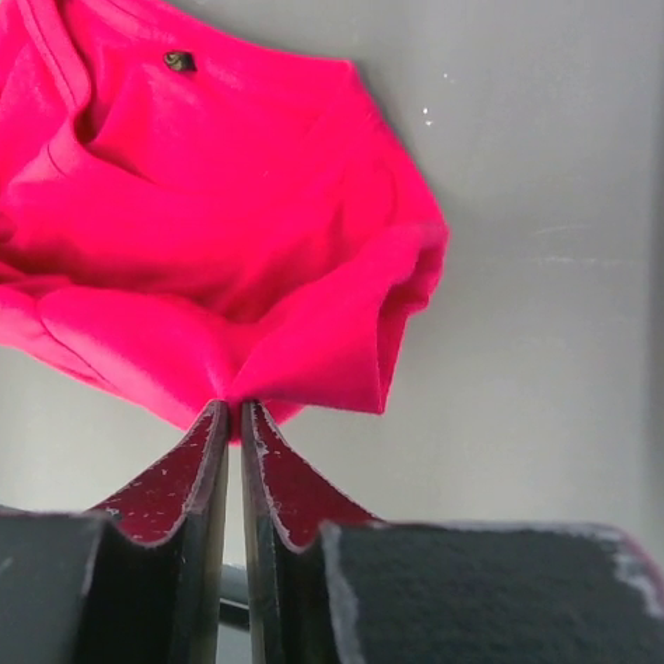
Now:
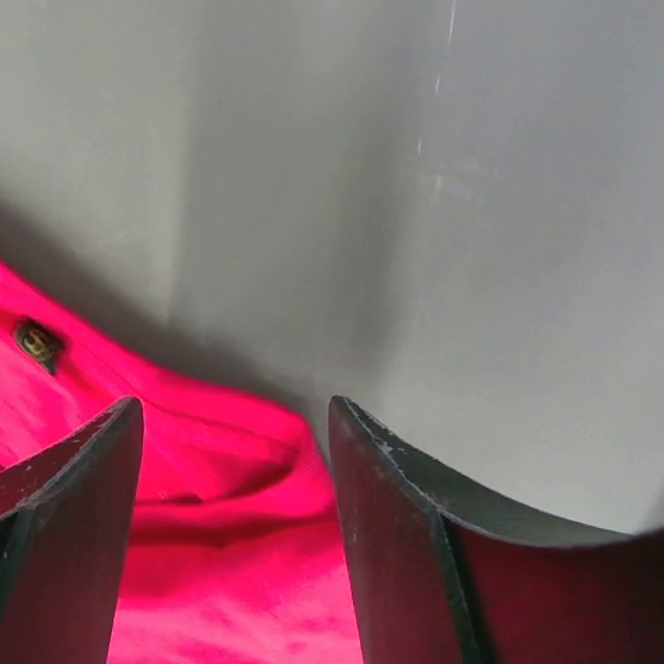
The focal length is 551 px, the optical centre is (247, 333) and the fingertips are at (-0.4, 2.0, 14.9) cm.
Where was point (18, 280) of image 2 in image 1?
[169, 14]
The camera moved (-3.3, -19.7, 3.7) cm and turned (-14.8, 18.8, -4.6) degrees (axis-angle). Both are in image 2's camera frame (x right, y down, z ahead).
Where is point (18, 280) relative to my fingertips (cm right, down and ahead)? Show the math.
Same point in image 1: (169, 14)
Lens distortion: small
With the camera's turn undone = (169, 14) rotated by (14.8, -18.8, 4.6) degrees = (-34, -291)
Disparity in y = -291 - 280 = -571 px
Pixels from centre = -291 - 333 = -624 px
Depth = (focal length * move down - pixels from centre * move ahead) / disparity = (551 * (-19.7) - (-624) * 3.7) / (-571) = (-10854.7 - (-2308.8)) / (-571) = -8545.9 / (-571) = 15.0 cm
Right of the camera = (x - centre x) * depth / focal length = (18 - 247) * 15.0 / 551 = -6.2 cm
Down from the camera = (y - centre y) * depth / focal length = (280 - 333) * 15.0 / 551 = -1.4 cm
Offset = (right, down, depth) - fingertips = (-6.2, -1.4, 15.0) - (-0.4, 2.0, 14.9) = (-5.8, -3.4, 0.1) cm
Between the fingers? no
